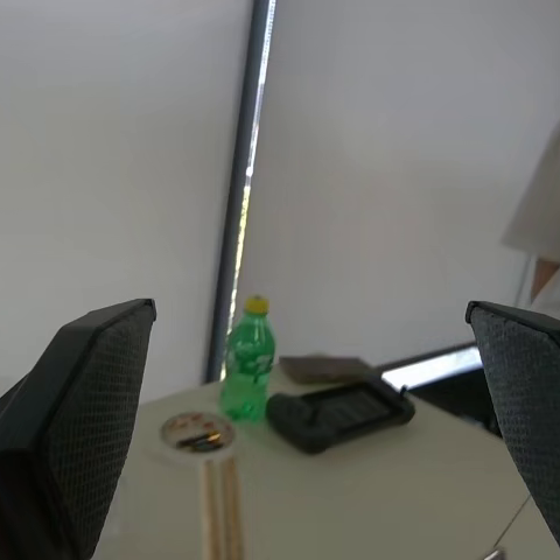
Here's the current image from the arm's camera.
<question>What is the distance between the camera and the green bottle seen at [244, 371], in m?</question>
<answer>0.580 m.</answer>
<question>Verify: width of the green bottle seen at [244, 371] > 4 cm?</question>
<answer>Yes.</answer>
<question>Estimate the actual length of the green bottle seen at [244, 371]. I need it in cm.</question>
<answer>16.3 cm.</answer>
